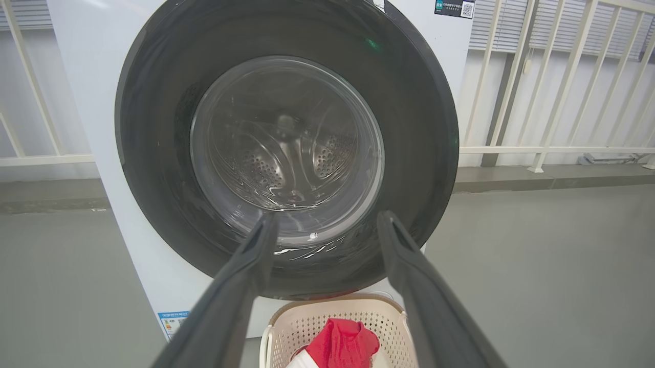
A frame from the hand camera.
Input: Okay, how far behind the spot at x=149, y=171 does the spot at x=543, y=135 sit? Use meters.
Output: The spot at x=543, y=135 is 1.072 metres farther back.
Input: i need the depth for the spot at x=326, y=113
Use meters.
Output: Approximately 0.398 metres.
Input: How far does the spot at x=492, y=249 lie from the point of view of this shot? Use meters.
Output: Maybe 0.863 metres.
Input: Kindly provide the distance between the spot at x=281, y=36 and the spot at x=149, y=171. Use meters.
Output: It's about 0.260 metres.
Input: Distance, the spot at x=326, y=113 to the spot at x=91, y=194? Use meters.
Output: roughly 1.153 metres
